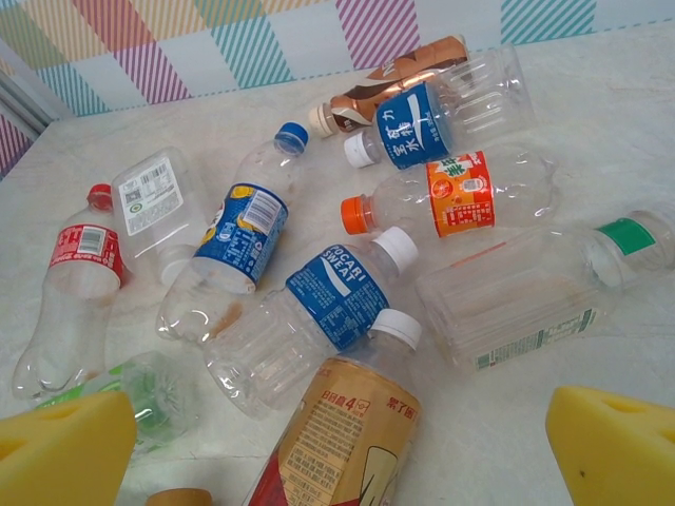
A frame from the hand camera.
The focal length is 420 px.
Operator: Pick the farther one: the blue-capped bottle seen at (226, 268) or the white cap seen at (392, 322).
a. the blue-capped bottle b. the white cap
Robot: a. the blue-capped bottle
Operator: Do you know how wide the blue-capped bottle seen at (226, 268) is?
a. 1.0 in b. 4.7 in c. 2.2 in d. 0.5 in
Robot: c. 2.2 in
